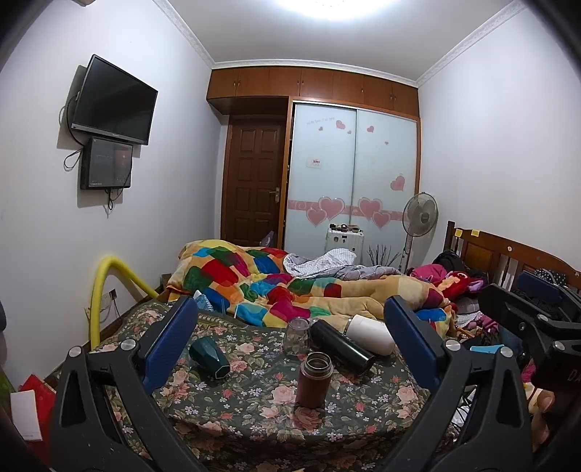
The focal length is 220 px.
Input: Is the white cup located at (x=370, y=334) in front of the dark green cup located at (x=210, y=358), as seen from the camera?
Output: no
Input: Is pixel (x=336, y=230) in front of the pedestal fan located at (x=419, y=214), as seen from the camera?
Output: no
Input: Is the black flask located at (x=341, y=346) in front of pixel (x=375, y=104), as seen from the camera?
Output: yes
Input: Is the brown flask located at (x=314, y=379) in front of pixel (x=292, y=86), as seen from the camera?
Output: yes
